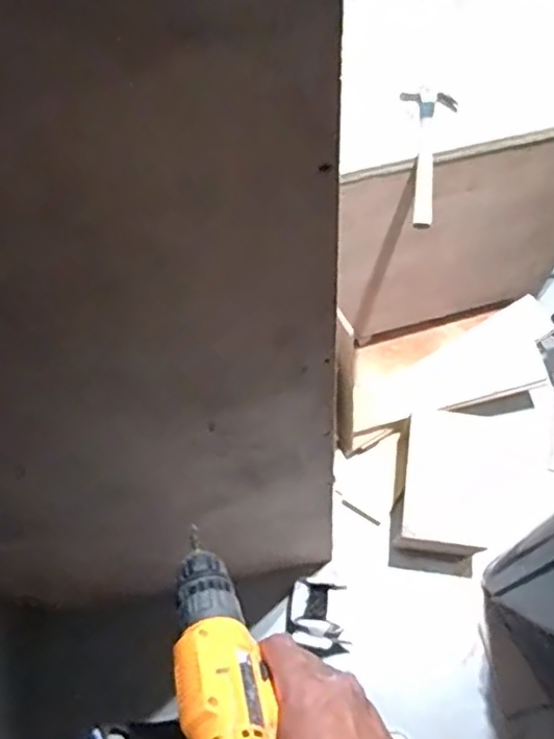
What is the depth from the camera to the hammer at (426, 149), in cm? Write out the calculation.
Edges: (418, 89), (432, 224)
Real span across the view ≈ 24.6 cm
Apparent span = sqrt((432 - 418)^2 + (224 - 89)^2) = 136 px
Focal length ≈ 650 px
Distance from the camera = focal length * real span / apparent span = 650 * 24.6 / 136 = 117.6 cm
